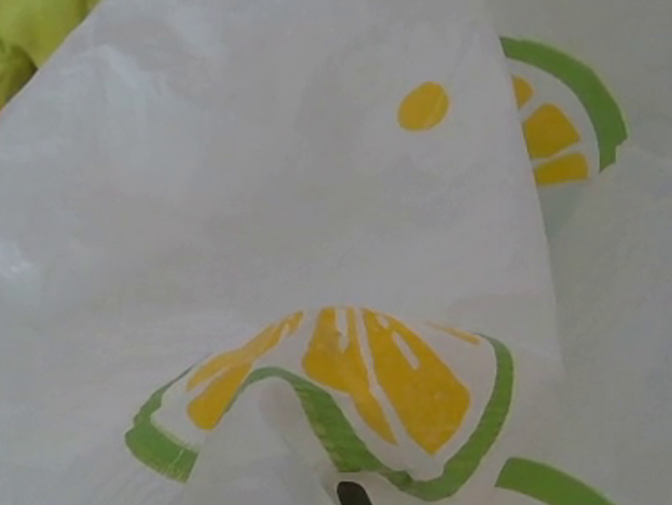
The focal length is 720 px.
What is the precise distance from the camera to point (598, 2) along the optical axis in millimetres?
230

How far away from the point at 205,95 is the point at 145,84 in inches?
0.73

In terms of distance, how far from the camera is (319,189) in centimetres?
22.9

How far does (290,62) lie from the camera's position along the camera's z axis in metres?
0.23

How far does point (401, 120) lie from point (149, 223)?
0.279 ft

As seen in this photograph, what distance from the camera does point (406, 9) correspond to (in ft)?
0.76

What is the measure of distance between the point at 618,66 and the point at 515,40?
3.3cm

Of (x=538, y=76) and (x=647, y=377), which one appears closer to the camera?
(x=647, y=377)

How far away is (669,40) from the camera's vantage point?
22.1 cm

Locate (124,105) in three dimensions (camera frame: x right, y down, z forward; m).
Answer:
(-0.065, -0.045, 0.219)

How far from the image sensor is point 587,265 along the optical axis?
22.0 centimetres

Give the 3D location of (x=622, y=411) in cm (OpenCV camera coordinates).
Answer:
(8.1, 4.5, 20.1)

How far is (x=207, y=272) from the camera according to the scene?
221mm

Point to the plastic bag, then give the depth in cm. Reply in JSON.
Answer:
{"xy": [290, 212], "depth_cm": 22.7}

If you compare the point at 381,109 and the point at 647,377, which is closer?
the point at 647,377

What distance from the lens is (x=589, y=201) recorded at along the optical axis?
227 mm

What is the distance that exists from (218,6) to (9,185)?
0.08m
